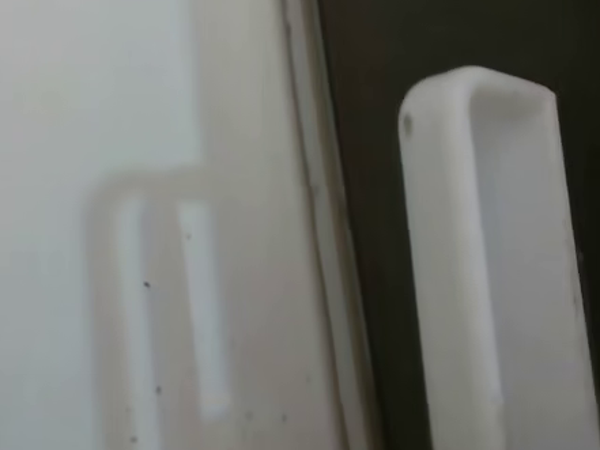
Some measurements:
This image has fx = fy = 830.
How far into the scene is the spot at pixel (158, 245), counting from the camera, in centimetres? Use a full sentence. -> Relative to the camera, the spot at pixel (158, 245) sits at a depth of 15.4 cm.
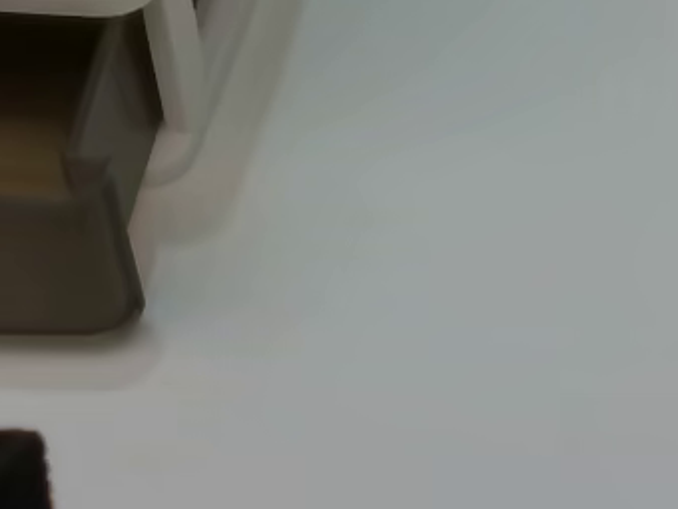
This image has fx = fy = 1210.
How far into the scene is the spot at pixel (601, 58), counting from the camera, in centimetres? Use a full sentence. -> Relative to the camera, the spot at pixel (601, 58) sits at a depth of 55.7 cm.
